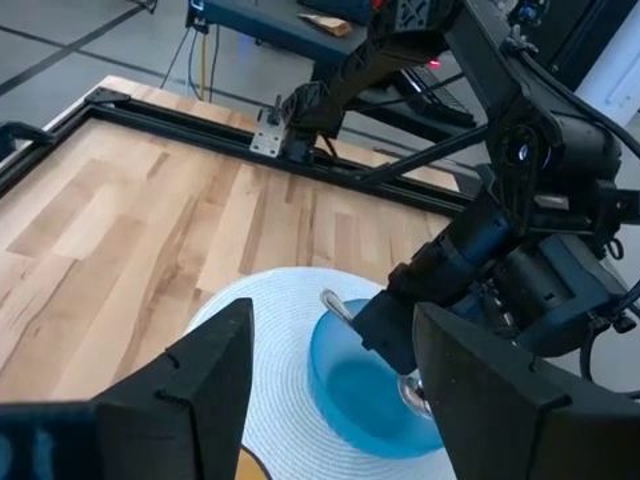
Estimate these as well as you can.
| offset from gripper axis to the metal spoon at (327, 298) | 2 cm right, then 16 cm down |
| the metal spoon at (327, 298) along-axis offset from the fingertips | 33 cm |
